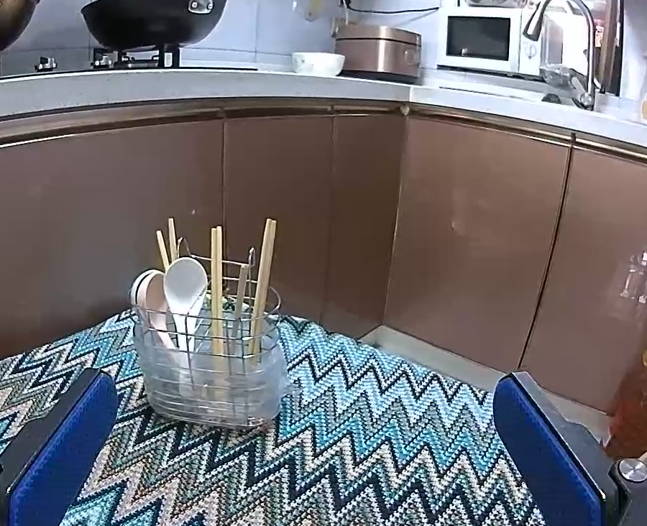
- camera to the spot at pixel (x=443, y=337) distance pls
(in inches)
- 49.3 inches
- Report the depth value at the spot at pixel (x=24, y=174). (in inches)
- 18.0 inches
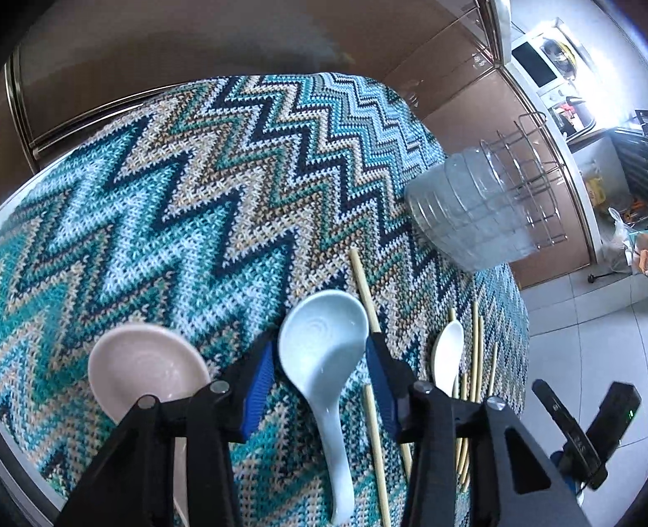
- camera to the spot at pixel (x=482, y=313) distance pls
(in inches)
- 10.6 inches
- Report the depth value at the spot at pixel (x=332, y=106). (in inches)
- 8.7 inches
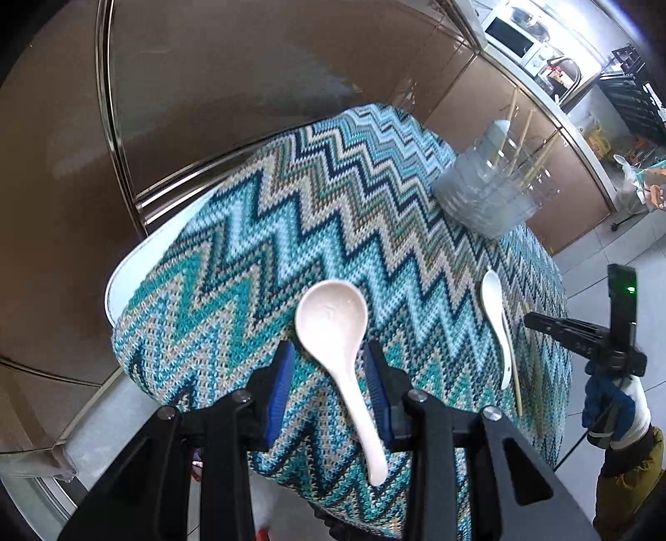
- camera to the spot at pixel (x=279, y=160) distance pls
(in inches)
- 8.7 inches
- Report the depth value at the spot at pixel (x=492, y=216). (in inches)
- 10.9 inches
